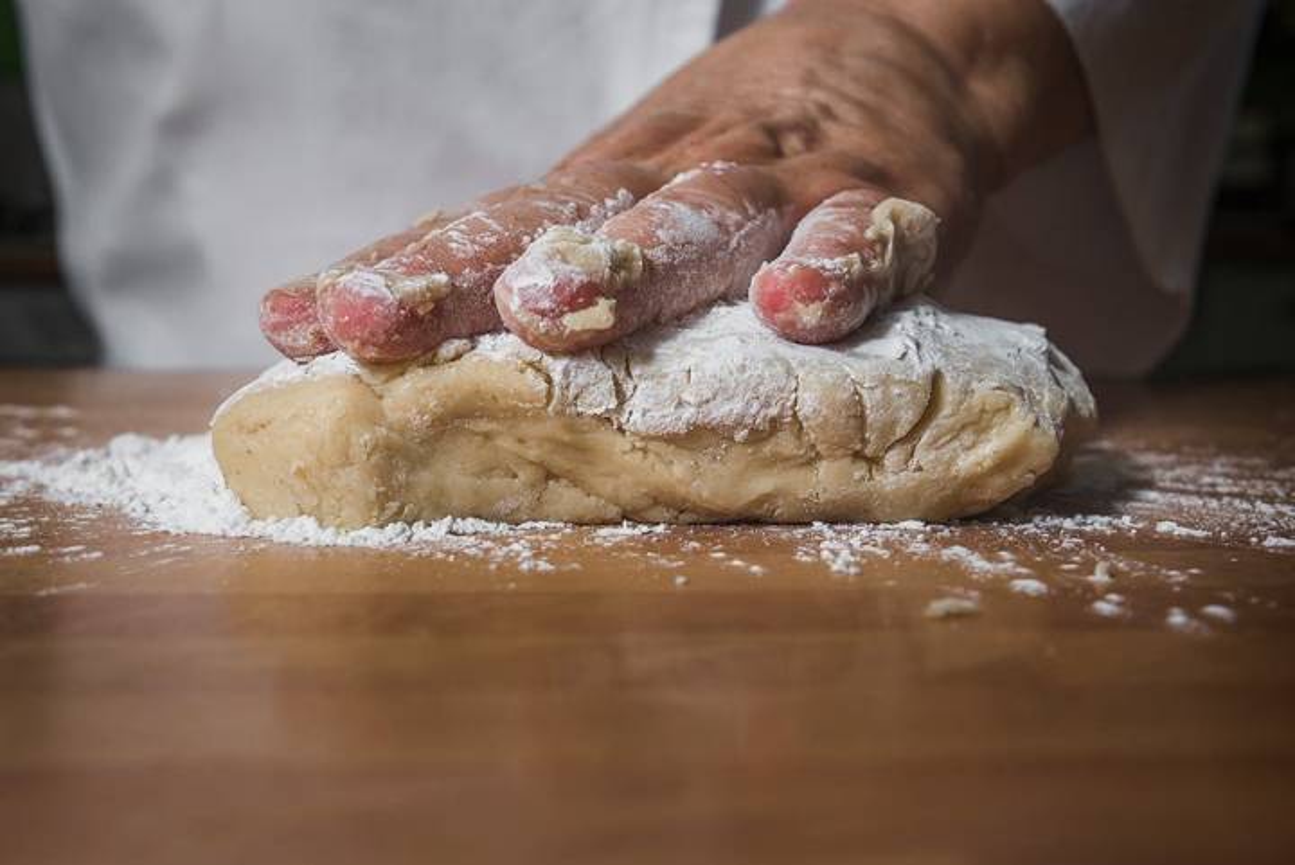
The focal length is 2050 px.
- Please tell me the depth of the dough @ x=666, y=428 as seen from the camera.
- 48.8 cm
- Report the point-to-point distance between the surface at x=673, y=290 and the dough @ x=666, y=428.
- 3.6 cm
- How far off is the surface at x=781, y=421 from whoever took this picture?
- 49.1 cm
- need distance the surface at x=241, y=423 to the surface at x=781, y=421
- 13.1 cm
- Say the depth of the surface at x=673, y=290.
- 50.0 cm
